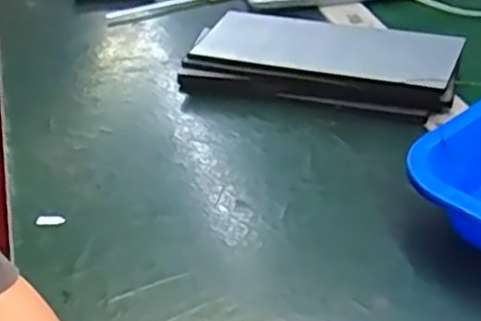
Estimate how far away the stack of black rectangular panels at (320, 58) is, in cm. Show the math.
Edge pixels: (187, 51), (456, 82)
Physical size ≈ 21.4 cm
Size in the image = √((456 − 187)² + (82 − 51)²) = 271 px
Focal length ≈ 740 px
Distance = focal length × physical size ÷ size in the image = 740 × 21.4 ÷ 271 = 58.4 cm
